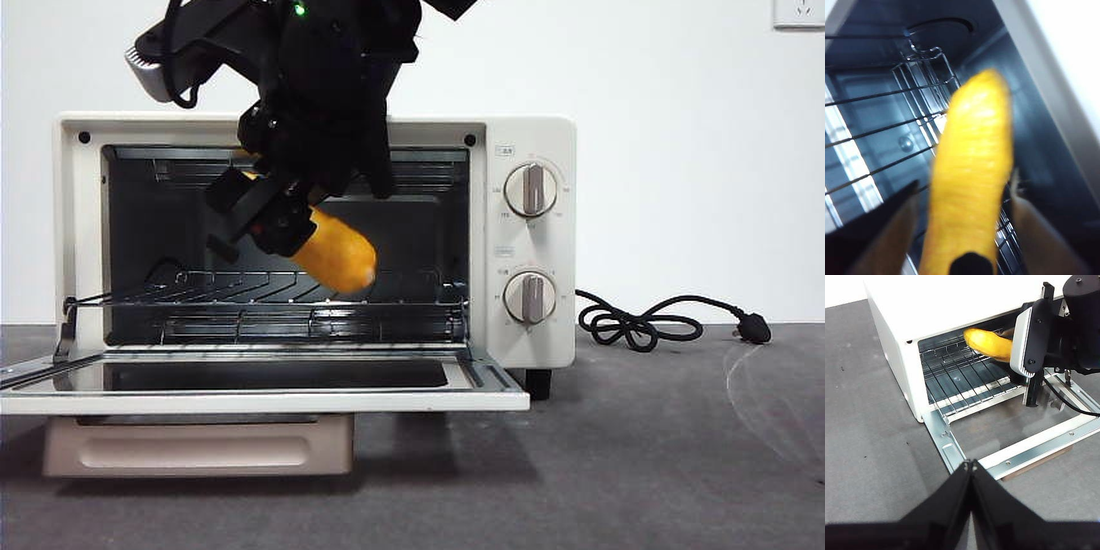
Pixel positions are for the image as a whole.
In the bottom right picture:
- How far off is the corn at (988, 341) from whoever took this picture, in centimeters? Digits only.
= 37.0
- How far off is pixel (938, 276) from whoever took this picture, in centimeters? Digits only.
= 45.2
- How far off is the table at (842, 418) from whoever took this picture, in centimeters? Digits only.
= 53.3
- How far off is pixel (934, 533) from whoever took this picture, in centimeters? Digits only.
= 6.0
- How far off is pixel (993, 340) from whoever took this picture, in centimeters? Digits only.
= 36.9
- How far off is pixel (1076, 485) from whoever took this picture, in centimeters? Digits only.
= 43.3
